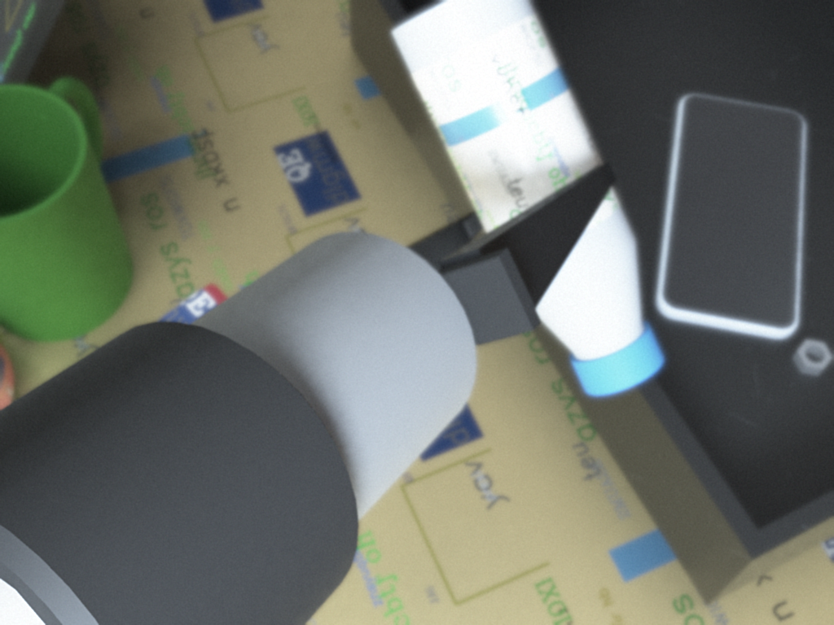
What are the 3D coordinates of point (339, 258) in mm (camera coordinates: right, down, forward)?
(-19, -13, 261)

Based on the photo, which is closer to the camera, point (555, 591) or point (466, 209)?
point (555, 591)

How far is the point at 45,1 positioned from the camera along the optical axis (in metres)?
0.536

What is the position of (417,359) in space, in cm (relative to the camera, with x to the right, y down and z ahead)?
(0.0, 1.1, 25.1)

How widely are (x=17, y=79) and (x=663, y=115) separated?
0.375m

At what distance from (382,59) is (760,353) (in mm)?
276

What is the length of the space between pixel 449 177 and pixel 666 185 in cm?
13.1

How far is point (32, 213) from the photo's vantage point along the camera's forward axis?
1.618 ft

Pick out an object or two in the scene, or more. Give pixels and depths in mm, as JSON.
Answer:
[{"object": "nut", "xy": [816, 351], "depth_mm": 590}, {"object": "phone", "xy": [734, 217], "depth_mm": 626}]

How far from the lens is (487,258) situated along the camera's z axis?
0.858 feet

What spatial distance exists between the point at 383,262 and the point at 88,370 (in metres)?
0.080

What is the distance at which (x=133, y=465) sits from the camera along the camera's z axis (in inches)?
7.30

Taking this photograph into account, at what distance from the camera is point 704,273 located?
607 mm

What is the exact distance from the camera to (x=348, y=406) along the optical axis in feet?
0.754

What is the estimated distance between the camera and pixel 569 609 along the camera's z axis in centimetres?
52.4

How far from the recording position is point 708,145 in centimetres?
65.2

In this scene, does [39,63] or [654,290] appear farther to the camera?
[39,63]

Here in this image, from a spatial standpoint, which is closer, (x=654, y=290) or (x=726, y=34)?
(x=654, y=290)
